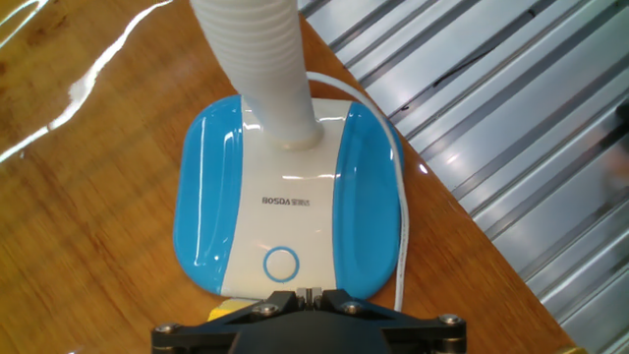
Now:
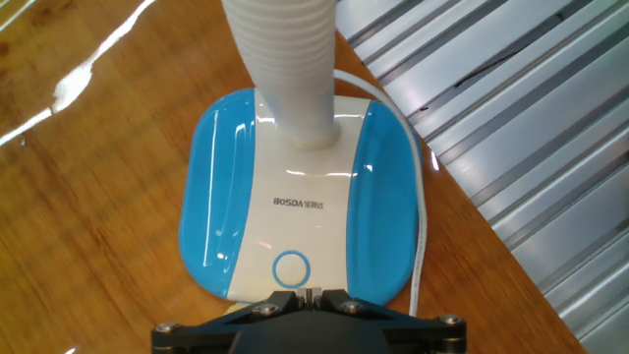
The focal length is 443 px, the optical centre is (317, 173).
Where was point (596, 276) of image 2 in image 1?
[576, 262]
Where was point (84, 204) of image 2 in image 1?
[82, 211]
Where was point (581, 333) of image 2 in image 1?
[562, 318]
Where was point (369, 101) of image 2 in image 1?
[350, 103]
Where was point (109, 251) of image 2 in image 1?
[107, 255]
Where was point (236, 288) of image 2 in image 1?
[229, 284]
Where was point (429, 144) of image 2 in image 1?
[411, 141]
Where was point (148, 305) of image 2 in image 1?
[147, 306]
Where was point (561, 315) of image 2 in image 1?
[543, 301]
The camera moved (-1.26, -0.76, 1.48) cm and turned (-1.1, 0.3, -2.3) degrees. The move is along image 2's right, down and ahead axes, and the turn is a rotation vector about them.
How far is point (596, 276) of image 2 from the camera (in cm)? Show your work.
Same point in image 1: (576, 262)
Lens distortion: small
Corrected for the turn = (576, 262) rotated by (1.1, -0.3, 2.3) degrees = (568, 263)
Shift in x = 568 - 596 = -28 px
Pixels from centre = 568 - 317 = 251 px
Depth = (focal length * move right - pixels from centre * move ahead) / shift = (443 * (-1.26) - 251 * 1.48) / (-28) = (-558.18 - 371.48) / (-28) = -929.66 / (-28) = 33.2 cm
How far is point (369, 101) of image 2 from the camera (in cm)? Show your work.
Same point in image 1: (350, 103)
Lens distortion: small
Corrected for the turn = (350, 103) rotated by (1.1, -0.3, 2.3) degrees = (351, 96)
Shift in x = 351 - 369 = -18 px
Pixels from centre = 351 - 317 = 34 px
Depth = (focal length * move right - pixels from centre * move ahead) / shift = (443 * (-1.26) - 34 * 1.48) / (-18) = (-558.18 - 50.32) / (-18) = -608.5 / (-18) = 33.8 cm
